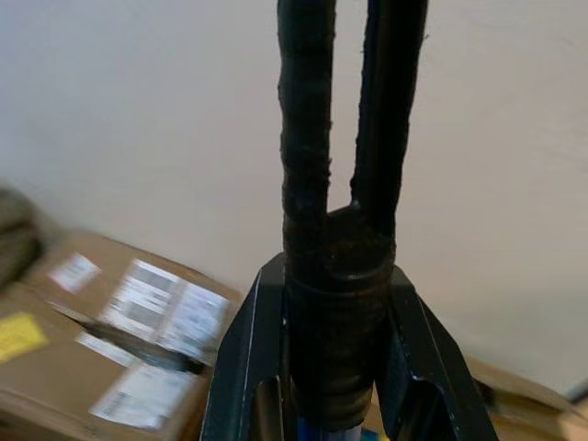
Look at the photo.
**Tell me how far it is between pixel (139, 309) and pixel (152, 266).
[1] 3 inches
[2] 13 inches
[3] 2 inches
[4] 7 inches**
1

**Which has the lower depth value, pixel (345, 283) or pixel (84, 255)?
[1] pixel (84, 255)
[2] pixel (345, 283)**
2

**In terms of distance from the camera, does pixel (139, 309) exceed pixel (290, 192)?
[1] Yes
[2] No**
1

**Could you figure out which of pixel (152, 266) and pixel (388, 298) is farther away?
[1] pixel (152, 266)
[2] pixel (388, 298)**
1

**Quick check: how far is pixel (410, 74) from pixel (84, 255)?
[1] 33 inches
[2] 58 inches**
1

